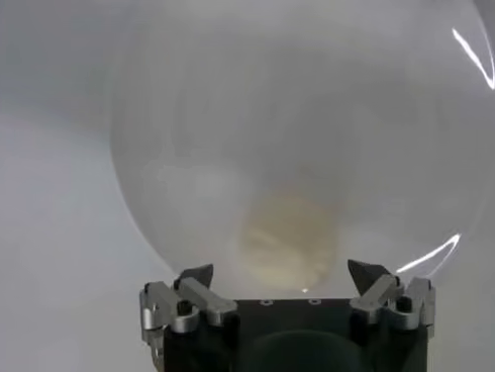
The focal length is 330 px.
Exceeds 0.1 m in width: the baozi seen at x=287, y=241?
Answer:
No
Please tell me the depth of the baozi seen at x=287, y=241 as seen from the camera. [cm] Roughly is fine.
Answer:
Somewhere near 28 cm.
